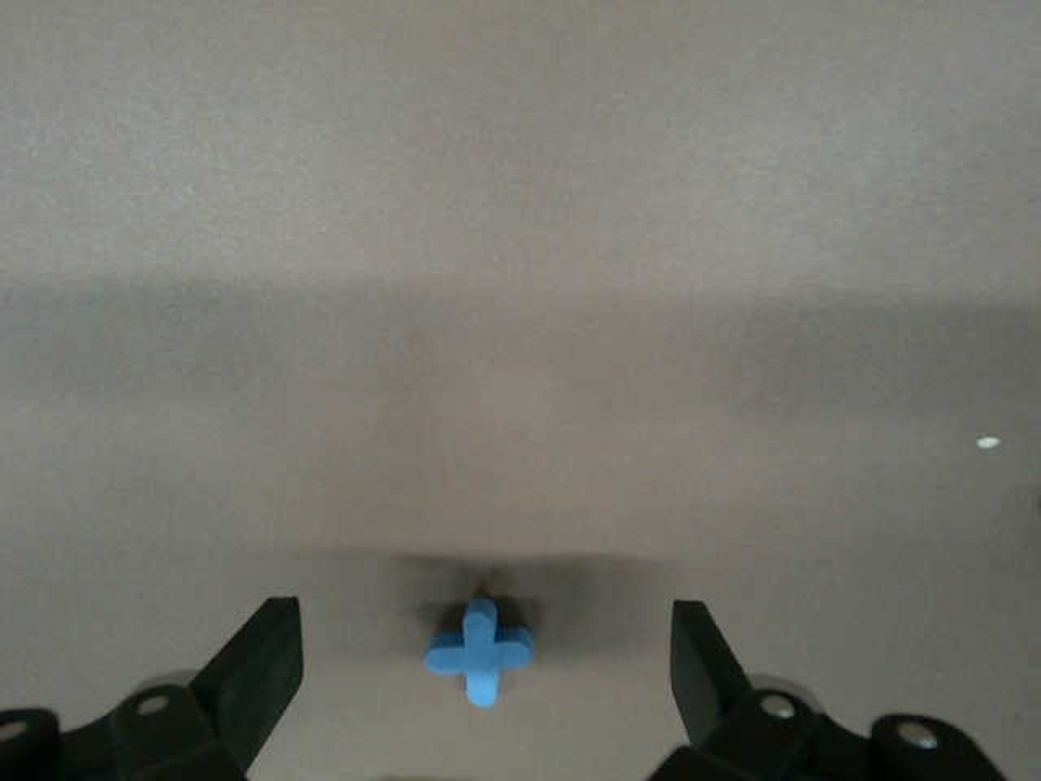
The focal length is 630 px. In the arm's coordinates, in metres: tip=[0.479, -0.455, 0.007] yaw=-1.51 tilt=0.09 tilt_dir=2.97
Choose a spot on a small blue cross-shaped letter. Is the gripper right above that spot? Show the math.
Small blue cross-shaped letter: at (485, 650)
Going straight down, the gripper lands at: (488, 619)
Gap right in the picture ~ -0.001 m
Gap up in the picture ~ -0.009 m
Picture right, in the arm's axes = (cos(yaw), sin(yaw)) = (cos(-1.51), sin(-1.51)) = (0.061, -0.998)
Picture up, in the arm's axes = (-sin(yaw), cos(yaw)) = (0.998, 0.061)
Move = gap right * picture right + gap up * picture up = -0.001 * (0.061, -0.998) + (-0.009) * (0.998, 0.061) = (-0.009, 0.000) m
Target = tip + move = (0.479, -0.455) + (-0.009, 0.000) = (0.470, -0.455) m
Distance to move = sqrt((-0.009)**2 + 0.000**2) = 0.009 m
Lined up (within 0.02 m)? 0.009 < 0.02, so yes
